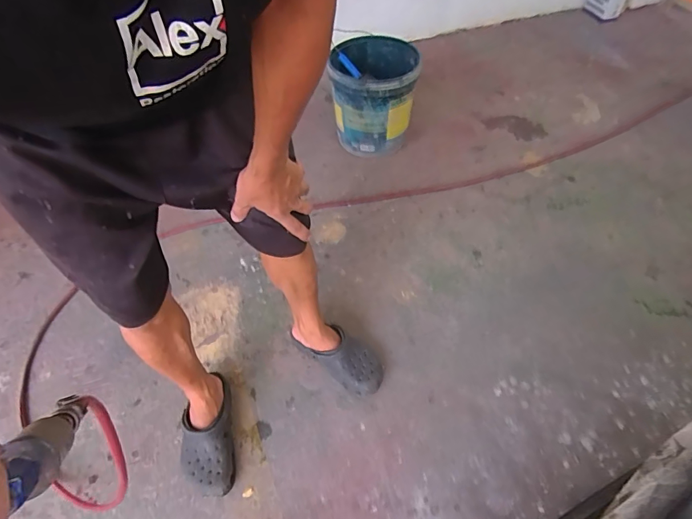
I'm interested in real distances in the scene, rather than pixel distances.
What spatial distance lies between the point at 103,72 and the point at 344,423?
89.2cm

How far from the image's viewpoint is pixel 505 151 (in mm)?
1621

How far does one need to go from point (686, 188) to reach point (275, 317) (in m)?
1.477

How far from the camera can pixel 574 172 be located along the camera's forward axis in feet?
5.081

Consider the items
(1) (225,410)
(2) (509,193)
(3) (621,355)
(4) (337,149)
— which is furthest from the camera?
(4) (337,149)

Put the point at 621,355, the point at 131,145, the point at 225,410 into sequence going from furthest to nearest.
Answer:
the point at 621,355
the point at 225,410
the point at 131,145

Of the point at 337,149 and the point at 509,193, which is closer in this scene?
the point at 509,193

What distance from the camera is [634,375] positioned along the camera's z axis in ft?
3.480

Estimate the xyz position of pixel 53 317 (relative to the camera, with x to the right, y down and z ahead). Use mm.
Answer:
(-820, 163, 1206)

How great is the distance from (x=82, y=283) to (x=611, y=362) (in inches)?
46.39

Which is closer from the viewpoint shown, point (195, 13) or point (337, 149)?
point (195, 13)

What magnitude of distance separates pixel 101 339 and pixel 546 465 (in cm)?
115.0

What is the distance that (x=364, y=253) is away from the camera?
1.327m

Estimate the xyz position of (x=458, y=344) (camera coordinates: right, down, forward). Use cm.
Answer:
(29.5, 22.3, 111.0)

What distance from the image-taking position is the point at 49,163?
493 millimetres

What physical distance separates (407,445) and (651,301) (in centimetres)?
82.0

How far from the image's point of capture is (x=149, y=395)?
105.8 cm

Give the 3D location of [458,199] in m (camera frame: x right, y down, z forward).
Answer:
(0.388, -0.209, 1.470)

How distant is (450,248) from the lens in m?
1.328

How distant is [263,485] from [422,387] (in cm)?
42.1

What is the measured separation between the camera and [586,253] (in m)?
1.313

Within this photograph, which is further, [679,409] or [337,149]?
[337,149]

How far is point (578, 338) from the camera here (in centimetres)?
113.7
